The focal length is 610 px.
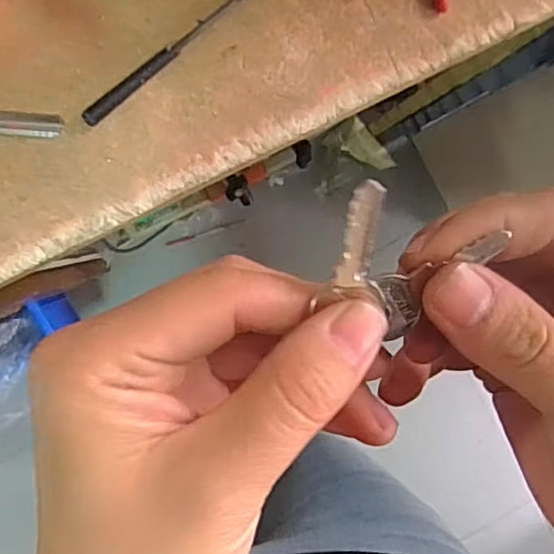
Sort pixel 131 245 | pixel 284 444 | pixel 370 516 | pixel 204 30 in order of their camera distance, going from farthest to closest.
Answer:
pixel 131 245 → pixel 370 516 → pixel 204 30 → pixel 284 444

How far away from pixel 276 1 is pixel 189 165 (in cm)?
7.6

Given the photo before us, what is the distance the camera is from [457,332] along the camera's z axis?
0.452 ft

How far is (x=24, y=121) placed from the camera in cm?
25.1

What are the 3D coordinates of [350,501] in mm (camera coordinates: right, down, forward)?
(56, 171, 465)

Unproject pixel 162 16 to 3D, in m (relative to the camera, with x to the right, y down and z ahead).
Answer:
(-0.047, -0.107, 0.250)

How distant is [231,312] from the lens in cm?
13.5

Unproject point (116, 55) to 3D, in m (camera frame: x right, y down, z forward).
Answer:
(-0.066, -0.091, 0.251)

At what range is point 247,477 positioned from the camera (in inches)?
4.86

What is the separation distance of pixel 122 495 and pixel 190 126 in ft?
0.552

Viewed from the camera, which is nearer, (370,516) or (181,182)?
(181,182)

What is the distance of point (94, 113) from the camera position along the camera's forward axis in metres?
0.246

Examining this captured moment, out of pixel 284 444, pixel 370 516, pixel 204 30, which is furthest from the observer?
pixel 370 516

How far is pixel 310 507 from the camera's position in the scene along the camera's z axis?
0.469m

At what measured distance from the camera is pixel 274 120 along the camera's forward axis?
25.6cm

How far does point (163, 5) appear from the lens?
250 mm

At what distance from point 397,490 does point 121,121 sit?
1.202 ft

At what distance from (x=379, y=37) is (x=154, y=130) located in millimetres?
102

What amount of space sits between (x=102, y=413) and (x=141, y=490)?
0.69 inches

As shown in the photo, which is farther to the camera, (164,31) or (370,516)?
(370,516)

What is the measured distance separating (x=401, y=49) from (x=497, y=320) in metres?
0.160

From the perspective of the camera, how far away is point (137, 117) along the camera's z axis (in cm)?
25.3

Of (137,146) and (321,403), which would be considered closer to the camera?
(321,403)
